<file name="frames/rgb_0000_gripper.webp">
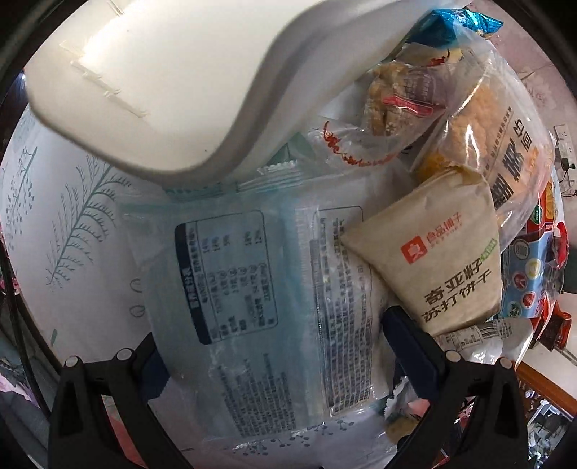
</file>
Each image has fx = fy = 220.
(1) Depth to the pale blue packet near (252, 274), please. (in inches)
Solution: 3.5 in.
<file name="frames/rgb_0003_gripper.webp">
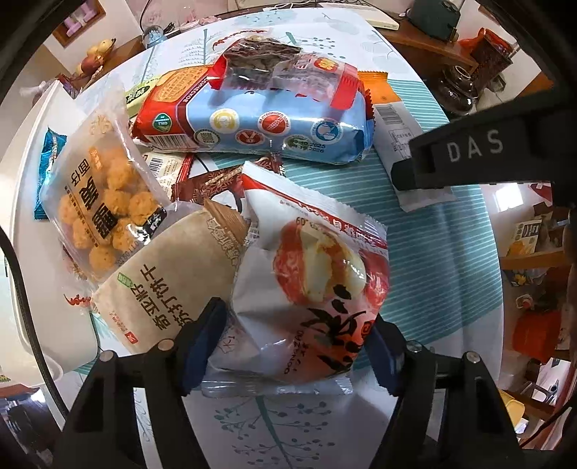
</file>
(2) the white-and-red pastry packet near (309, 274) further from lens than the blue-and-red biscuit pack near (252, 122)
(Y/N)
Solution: N.
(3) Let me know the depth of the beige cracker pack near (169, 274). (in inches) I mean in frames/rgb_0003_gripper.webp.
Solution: 4.8 in.
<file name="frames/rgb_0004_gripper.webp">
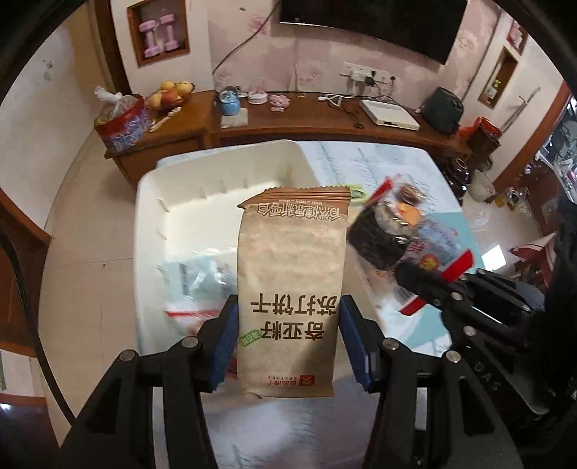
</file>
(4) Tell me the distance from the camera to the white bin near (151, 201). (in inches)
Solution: 11.4 in.
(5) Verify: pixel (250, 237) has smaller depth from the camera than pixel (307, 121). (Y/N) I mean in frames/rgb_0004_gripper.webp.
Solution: Y.
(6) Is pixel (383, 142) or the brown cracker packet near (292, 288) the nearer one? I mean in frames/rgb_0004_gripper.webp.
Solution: The brown cracker packet near (292, 288).
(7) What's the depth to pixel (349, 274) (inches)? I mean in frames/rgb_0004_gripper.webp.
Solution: 9.5 in.
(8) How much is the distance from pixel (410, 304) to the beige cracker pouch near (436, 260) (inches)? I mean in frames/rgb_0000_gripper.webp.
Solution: 1.1 in.
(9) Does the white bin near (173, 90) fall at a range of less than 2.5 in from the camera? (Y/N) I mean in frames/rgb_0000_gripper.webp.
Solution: N.
